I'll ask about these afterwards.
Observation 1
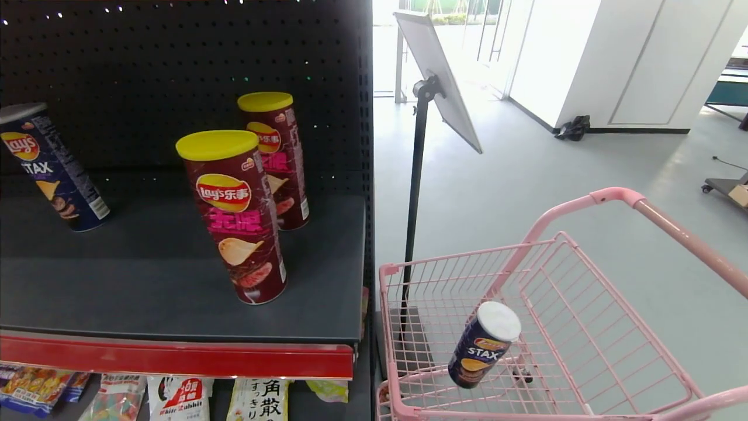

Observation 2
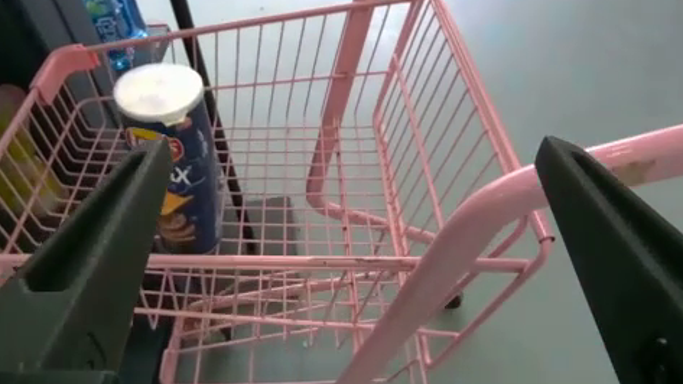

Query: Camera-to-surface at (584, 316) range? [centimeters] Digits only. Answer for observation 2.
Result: 102.1
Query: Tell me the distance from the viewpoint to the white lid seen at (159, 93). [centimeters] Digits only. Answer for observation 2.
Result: 34.8
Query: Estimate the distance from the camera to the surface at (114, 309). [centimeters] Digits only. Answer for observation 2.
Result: 8.9
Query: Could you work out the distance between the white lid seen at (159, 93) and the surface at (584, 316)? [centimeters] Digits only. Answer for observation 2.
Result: 98.7
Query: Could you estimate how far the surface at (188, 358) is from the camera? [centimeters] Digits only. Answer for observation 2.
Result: 89.8
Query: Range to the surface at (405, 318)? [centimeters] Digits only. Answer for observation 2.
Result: 32.3
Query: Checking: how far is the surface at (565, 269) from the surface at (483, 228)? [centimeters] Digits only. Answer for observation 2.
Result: 94.9
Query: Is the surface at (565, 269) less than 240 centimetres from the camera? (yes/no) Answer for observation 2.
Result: yes
